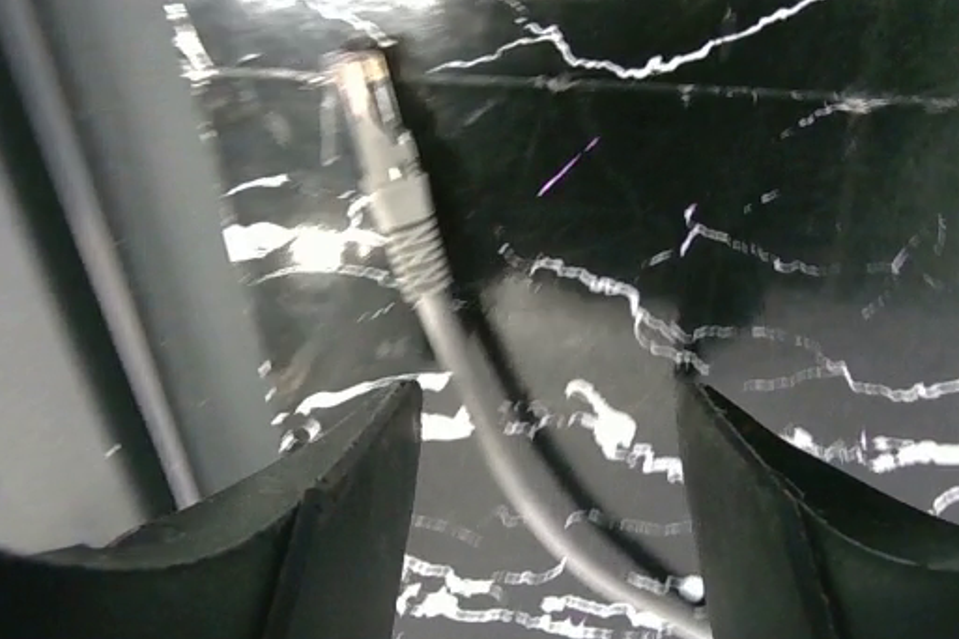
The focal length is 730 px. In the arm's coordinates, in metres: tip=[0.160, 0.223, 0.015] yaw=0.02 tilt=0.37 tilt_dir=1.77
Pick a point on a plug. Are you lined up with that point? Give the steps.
Plug: at (365, 126)
Going straight down, the gripper lands at: (551, 370)
Gap right in the picture ≈ -0.030 m
Gap up in the picture ≈ 0.056 m
Picture right, in the arm's axes = (cos(yaw), sin(yaw)) = (cos(0.02), sin(0.02)) = (1.000, 0.020)
Picture up, in the arm's axes = (-sin(yaw), cos(yaw)) = (-0.020, 1.000)
Move = gap right × picture right + gap up × picture up = -0.030 × (1.000, 0.020) + 0.056 × (-0.020, 1.000) = (-0.031, 0.055) m
Goal = tip + move = (0.160, 0.223) + (-0.031, 0.055) = (0.129, 0.278) m
Length of the move = √((-0.031)² + 0.055²) = 0.063 m
Lined up (within 0.02 m)? 0.063 ≥ 0.02, so no
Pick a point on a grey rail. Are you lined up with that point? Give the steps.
Grey rail: at (83, 219)
Going straight down, the gripper lands at: (551, 370)
Gap right in the picture ≈ -0.096 m
Gap up in the picture ≈ 0.033 m
Picture right, in the arm's axes = (cos(yaw), sin(yaw)) = (cos(0.02), sin(0.02)) = (1.000, 0.020)
Picture up, in the arm's axes = (-sin(yaw), cos(yaw)) = (-0.020, 1.000)
Move = gap right × picture right + gap up × picture up = -0.096 × (1.000, 0.020) + 0.033 × (-0.020, 1.000) = (-0.097, 0.031) m
Goal = tip + move = (0.160, 0.223) + (-0.097, 0.031) = (0.063, 0.254) m
Length of the move = √((-0.097)² + 0.031²) = 0.102 m
Lined up (within 0.02 m)? 0.102 ≥ 0.02, so no
